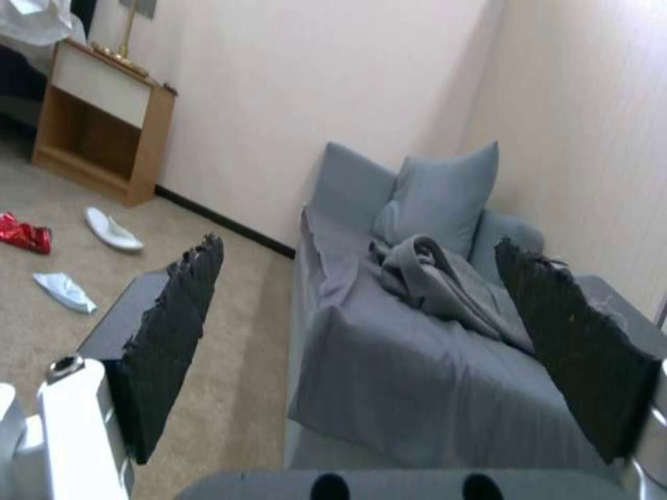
Prompt: Looking at this photo, is pixel column 576, row 443 or pixel column 645, row 151 farther from where the picture was taken?
Response: Pixel column 645, row 151 is further.

Prompt: Please tell me the depth of pixel column 630, row 29 as seen from the camera. Use feet.
Response: That's 3.6 ft.

Prompt: Depth to pixel column 420, row 219, please. Use feet.
Response: It's roughly 4.9 ft from the lens.

Prompt: I need to know if pixel column 140, row 203 is closer than 10 ft to the camera.
Response: Yes

Prompt: Given 3 ft, is pixel column 566, row 85 nearer the camera than that?
Response: No

Prompt: dist pixel column 576, row 443 to pixel column 140, row 203 (feet)?
Response: ~5.9 ft

Prompt: Checking: how far is pixel column 630, row 29 from pixel column 645, row 151 (feet)?
Response: My estimate is 1.2 ft.

